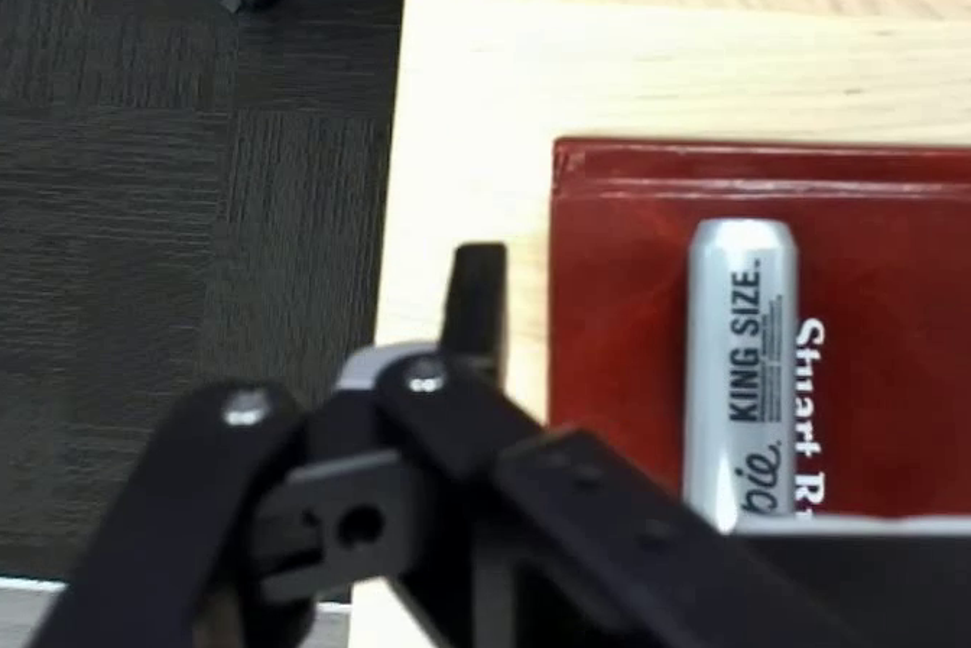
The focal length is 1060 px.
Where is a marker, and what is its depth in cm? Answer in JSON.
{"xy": [743, 368], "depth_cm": 20.0}
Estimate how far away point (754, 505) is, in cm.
19.8
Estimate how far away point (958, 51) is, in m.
0.26
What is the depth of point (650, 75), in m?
0.26
